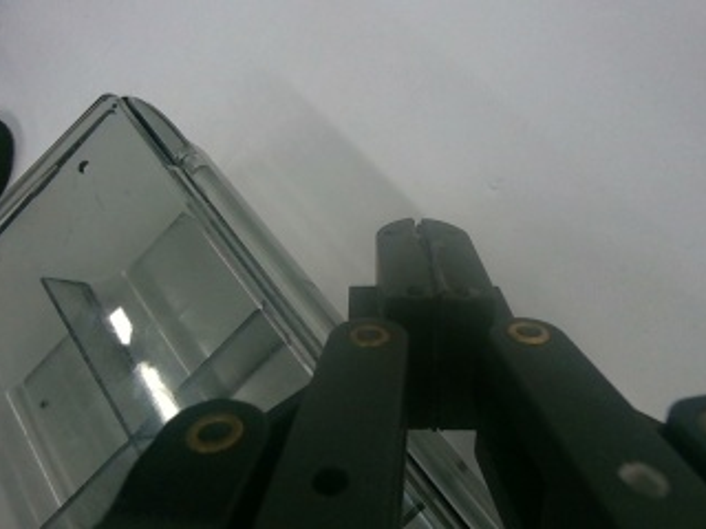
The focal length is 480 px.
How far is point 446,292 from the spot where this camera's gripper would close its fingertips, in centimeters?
3.0

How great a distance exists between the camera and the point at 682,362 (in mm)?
108

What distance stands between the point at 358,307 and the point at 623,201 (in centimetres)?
7.7

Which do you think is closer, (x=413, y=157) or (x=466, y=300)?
(x=466, y=300)

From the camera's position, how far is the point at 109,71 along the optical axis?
194 millimetres

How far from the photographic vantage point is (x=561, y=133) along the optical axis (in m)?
0.127

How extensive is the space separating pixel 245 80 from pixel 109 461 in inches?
5.24

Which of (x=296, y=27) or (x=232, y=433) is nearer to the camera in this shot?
(x=232, y=433)

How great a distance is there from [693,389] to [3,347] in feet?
0.697

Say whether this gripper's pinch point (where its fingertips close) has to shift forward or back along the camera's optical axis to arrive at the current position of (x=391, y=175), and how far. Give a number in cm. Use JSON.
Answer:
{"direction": "forward", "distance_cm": 3.1}

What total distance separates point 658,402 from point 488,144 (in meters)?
0.079

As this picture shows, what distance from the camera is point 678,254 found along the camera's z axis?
0.112m

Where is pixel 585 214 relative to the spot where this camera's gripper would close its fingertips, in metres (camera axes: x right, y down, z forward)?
(0.045, -0.021, 0.010)

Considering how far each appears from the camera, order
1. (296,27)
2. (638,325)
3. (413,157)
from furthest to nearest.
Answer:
(296,27) → (413,157) → (638,325)

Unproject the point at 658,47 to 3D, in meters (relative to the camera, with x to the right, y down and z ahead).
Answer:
(0.081, -0.058, 0.122)

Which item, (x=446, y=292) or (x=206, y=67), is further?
(x=206, y=67)

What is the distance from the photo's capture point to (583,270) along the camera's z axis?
0.390ft

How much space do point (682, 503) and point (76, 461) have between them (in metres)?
0.176

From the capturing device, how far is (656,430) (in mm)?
59

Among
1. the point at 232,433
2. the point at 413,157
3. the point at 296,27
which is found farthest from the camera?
the point at 296,27

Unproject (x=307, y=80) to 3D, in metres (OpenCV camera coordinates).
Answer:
(-0.015, -0.061, 0.159)

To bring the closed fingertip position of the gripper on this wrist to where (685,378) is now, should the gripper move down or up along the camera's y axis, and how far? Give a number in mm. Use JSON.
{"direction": "down", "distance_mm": 18}

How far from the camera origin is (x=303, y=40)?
6.41 inches

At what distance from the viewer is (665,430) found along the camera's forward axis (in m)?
0.058

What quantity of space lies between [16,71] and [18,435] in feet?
0.495

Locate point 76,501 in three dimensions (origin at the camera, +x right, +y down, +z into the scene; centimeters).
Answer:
(-8.8, 7.6, 15.7)

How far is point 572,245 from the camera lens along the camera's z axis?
4.76 inches
